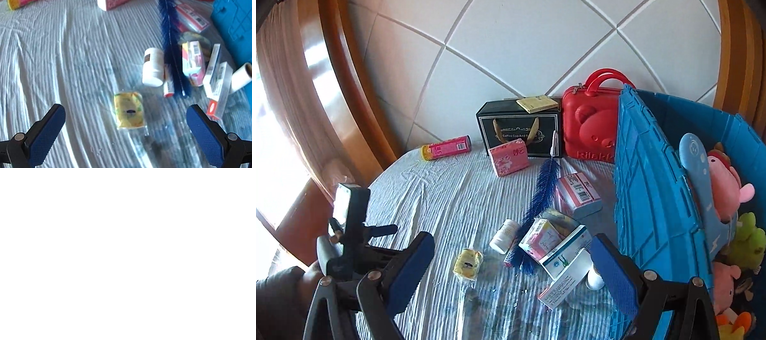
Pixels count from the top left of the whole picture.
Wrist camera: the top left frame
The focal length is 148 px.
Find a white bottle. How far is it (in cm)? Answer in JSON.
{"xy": [153, 70], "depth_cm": 29.8}
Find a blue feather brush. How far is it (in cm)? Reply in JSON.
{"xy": [171, 33], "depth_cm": 36.2}
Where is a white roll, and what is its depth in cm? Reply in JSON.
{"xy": [244, 76], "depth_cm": 26.2}
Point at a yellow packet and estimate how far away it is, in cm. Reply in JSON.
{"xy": [129, 110], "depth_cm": 26.9}
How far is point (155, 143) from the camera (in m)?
0.26
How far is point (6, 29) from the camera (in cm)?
36.7
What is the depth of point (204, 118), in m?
0.09
